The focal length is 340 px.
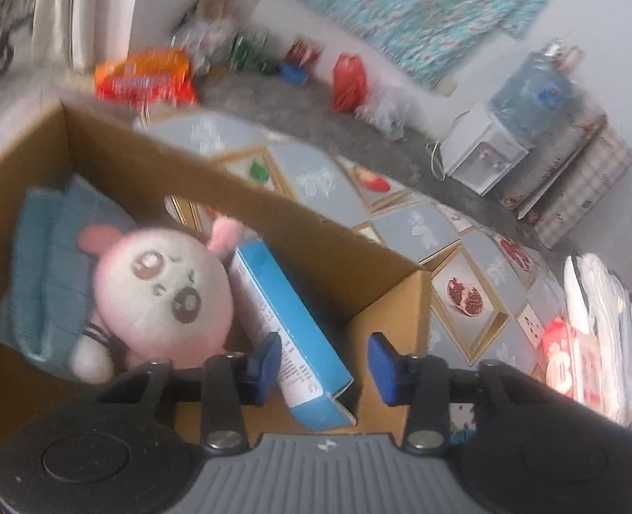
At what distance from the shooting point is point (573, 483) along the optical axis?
3.8 centimetres

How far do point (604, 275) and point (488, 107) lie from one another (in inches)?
44.48

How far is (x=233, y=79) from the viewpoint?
1282 mm

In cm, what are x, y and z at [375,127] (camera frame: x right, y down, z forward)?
(26.7, -58.4, 146.1)

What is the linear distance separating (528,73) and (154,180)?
4.931 feet

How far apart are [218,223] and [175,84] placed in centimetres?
113.5

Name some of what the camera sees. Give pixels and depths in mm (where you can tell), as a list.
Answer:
- folded teal cloth (44,241): 172 mm
- water dispenser (501,140)
- blue carton (286,337)
- fruit-patterned cover (469,278): 424 mm
- cardboard box (286,218): 210 mm

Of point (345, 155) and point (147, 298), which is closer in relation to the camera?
point (147, 298)

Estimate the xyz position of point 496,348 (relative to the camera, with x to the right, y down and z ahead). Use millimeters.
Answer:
(225, 114, 375)

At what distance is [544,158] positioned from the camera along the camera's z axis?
4.428ft

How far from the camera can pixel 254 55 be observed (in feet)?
4.359

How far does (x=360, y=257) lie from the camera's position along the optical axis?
0.218 m

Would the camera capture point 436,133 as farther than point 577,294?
Yes

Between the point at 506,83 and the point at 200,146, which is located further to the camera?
the point at 506,83

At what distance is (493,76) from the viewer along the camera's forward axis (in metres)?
1.264

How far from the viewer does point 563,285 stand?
534 mm

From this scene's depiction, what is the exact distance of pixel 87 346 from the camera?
6.60 inches

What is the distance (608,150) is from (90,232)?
189.8 centimetres
